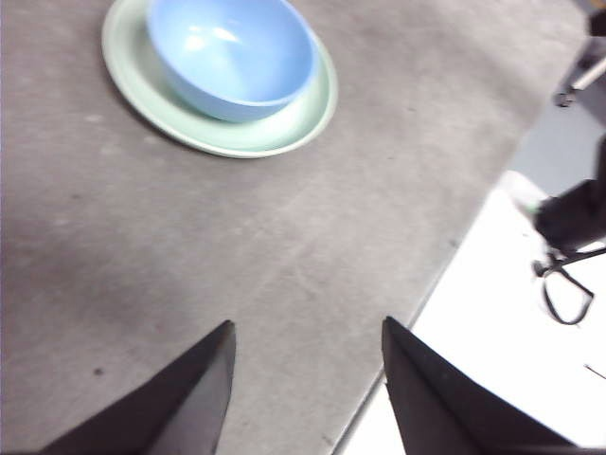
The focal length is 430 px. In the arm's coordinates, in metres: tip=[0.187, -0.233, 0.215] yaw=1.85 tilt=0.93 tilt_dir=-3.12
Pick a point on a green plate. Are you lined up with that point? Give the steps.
Green plate: pixel (284, 129)
Spot straight below the gripper: (218, 415)
Gap right in the picture ≈ 0.033 m
Gap up in the picture ≈ 0.242 m
Picture right, in the arm's axes = (cos(yaw), sin(yaw)) = (cos(1.85), sin(1.85)) = (-0.276, 0.961)
Picture up, in the arm's axes = (-sin(yaw), cos(yaw)) = (-0.961, -0.276)
Move = gap right × picture right + gap up × picture up = 0.033 × (-0.276, 0.961) + 0.242 × (-0.961, -0.276) = (-0.242, -0.035) m
New position = tip + move = (0.187, -0.233) + (-0.242, -0.035) = (-0.055, -0.268) m
Distance to move = √((-0.242)² + (-0.035)²) = 0.245 m
Lined up (within 0.02 m)? 0.245 ≥ 0.02, so no
